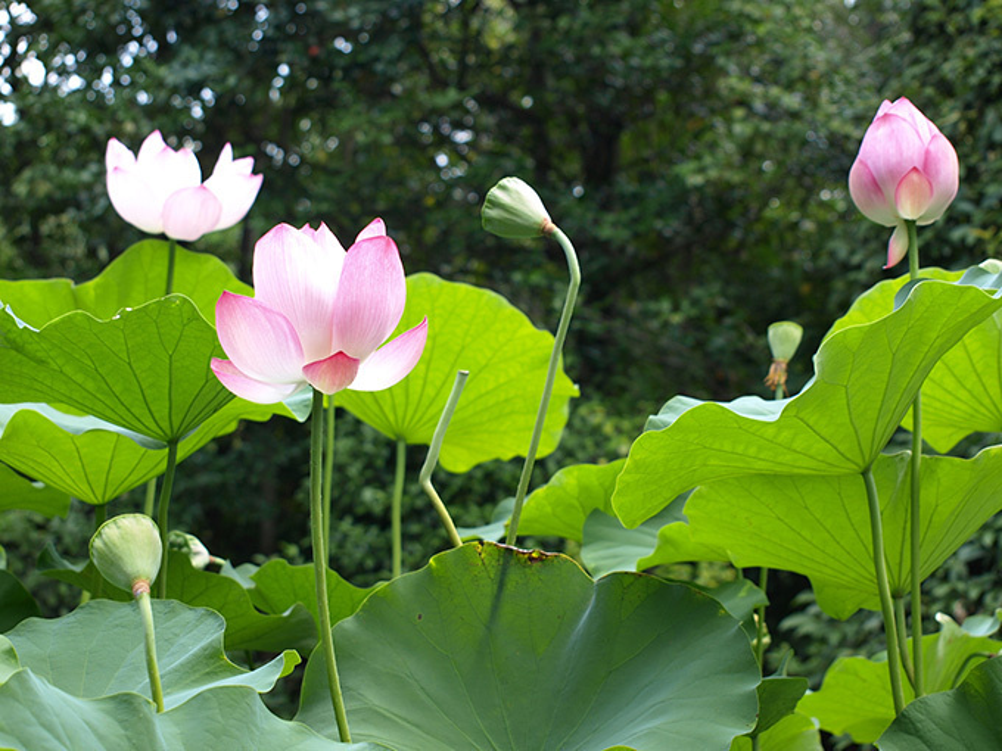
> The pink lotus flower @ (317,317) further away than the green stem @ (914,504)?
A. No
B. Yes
A
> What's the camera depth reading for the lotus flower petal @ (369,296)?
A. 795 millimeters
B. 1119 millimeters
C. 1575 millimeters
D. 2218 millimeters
B
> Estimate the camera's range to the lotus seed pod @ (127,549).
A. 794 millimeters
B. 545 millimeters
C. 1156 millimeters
C
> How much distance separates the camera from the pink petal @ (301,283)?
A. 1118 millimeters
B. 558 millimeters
A
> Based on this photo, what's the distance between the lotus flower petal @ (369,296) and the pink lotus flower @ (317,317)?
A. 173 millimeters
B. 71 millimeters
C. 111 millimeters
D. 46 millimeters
D
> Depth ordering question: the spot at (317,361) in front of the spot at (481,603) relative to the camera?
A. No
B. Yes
B
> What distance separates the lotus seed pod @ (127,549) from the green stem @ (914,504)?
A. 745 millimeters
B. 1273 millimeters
A
